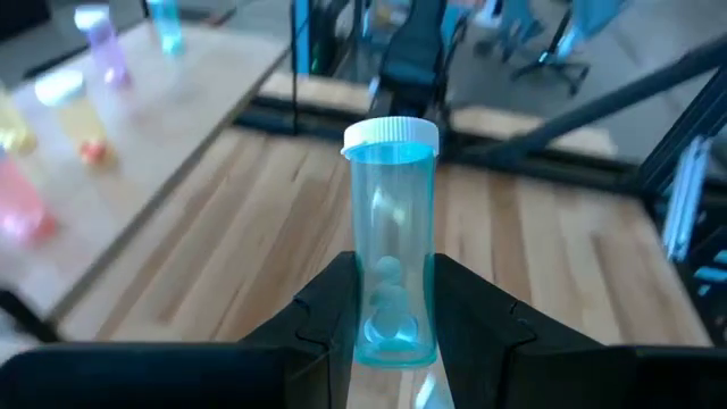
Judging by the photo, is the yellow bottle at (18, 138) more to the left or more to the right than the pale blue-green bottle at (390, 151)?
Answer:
Left
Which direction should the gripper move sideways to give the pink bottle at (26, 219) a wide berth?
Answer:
Right
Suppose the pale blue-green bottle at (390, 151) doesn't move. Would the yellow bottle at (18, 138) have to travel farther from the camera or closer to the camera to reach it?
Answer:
Closer
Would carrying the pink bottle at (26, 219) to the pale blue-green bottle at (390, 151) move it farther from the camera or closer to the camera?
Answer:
Closer
